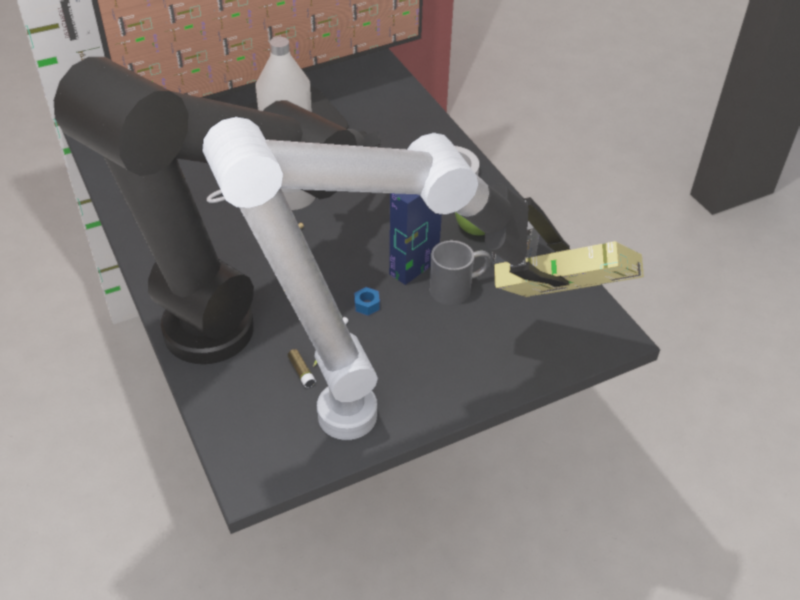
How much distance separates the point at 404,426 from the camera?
136.5 centimetres

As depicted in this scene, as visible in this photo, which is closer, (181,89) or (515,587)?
(181,89)

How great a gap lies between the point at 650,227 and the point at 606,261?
138.5 cm

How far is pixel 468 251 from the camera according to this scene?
151.7 cm

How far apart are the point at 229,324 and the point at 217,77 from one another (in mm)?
541

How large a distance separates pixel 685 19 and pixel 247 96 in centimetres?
203.4

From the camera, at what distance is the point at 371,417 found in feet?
4.384

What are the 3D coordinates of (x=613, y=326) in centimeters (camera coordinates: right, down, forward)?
(34.0, 4.2, 150.8)

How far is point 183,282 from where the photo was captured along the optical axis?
1.335 meters

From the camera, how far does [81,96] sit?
108.8 centimetres

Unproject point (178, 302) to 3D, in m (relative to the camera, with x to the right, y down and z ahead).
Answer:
(-0.322, 0.004, 1.373)

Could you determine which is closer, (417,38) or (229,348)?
(229,348)

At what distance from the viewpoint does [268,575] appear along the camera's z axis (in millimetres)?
1849

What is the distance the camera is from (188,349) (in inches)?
55.73

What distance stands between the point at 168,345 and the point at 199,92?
52.8 centimetres

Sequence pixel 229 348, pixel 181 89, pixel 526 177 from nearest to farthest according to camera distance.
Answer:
1. pixel 229 348
2. pixel 181 89
3. pixel 526 177

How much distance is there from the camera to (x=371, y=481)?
200.3cm
